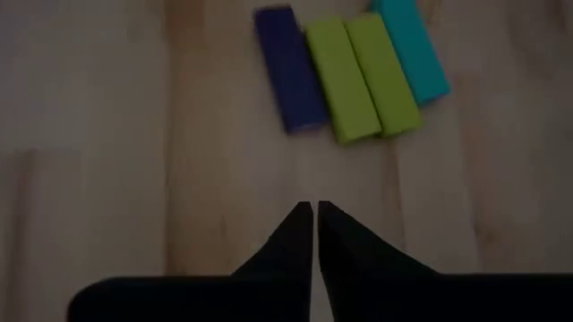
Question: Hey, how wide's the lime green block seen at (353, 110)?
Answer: ~25 millimeters.

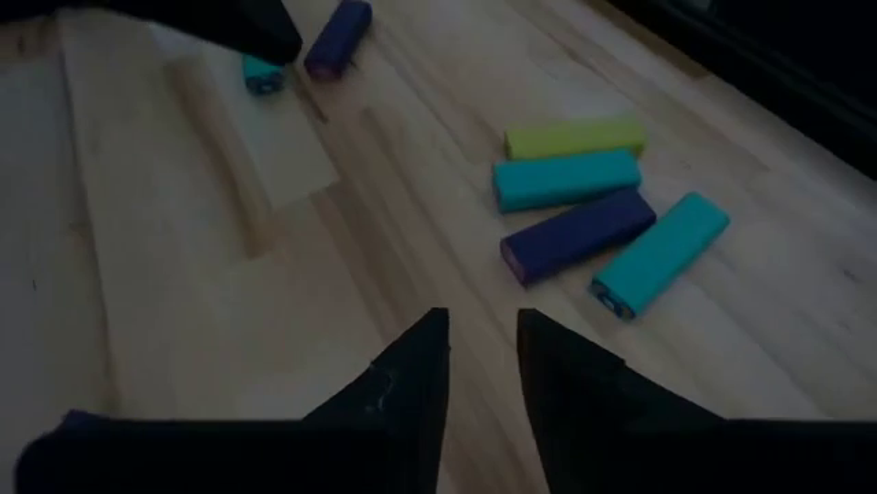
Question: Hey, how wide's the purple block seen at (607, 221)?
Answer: ~25 millimeters.

